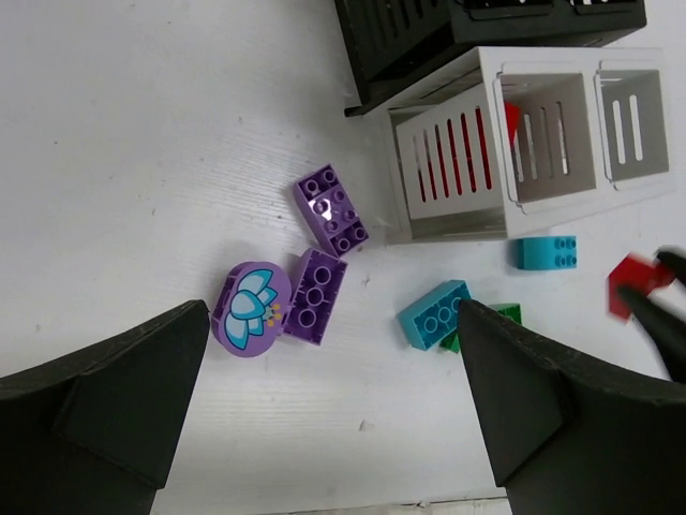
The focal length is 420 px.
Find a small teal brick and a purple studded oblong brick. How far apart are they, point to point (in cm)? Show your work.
Small teal brick: pixel (430, 319), depth: about 35.1 cm
Purple studded oblong brick: pixel (325, 204), depth: about 30.3 cm
Offset across the image: about 12.4 cm
Depth offset = 35.1 - 30.3 = 4.8 cm
Total distance = sqrt(offset across the image^2 + depth offset^2) = sqrt(12.4^2 + 4.8^2) = 13.3 cm
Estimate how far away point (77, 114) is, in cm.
25.2
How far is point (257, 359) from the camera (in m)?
0.302
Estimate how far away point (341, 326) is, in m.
0.332
